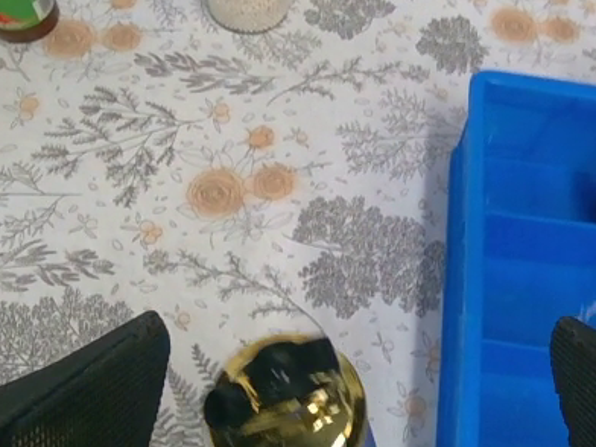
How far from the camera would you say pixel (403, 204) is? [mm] Approximately 461 mm.
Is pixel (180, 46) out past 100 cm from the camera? no
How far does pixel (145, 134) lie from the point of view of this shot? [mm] Roughly 489 mm from the viewpoint.
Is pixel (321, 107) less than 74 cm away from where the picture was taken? yes
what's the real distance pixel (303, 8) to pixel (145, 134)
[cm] Around 17.0 cm, point to point.
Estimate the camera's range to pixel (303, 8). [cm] I'd estimate 54.6 cm.
